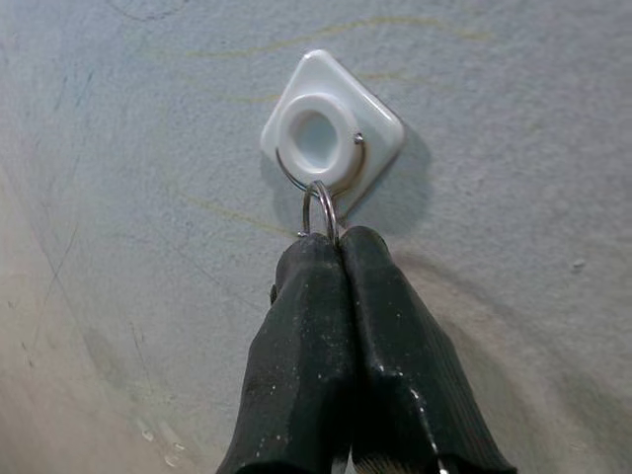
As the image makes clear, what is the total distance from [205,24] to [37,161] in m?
0.200

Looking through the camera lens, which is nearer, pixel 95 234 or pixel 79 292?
pixel 95 234

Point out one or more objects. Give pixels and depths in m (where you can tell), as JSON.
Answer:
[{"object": "key ring", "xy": [320, 210]}, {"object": "white hook", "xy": [330, 127], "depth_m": 0.114}]

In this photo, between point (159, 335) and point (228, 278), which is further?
point (159, 335)

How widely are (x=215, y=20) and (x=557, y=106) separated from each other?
0.107 m

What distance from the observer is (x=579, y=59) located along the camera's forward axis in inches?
3.12

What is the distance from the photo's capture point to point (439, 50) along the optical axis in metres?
0.095

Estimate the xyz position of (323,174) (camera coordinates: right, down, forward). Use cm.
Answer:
(0.3, -1.7, 12.1)

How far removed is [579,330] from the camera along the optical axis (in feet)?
0.315

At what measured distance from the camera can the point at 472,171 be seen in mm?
99

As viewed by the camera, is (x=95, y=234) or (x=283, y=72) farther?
(x=95, y=234)

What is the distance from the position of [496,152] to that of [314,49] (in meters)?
0.058

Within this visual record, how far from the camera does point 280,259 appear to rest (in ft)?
0.356

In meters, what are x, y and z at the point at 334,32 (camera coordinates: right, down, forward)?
(0.005, -0.054, 0.108)

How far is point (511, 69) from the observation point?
8.7 centimetres

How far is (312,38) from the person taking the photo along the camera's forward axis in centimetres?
11.2

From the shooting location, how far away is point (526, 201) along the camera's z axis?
0.094 meters

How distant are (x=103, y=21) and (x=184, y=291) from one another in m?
0.128
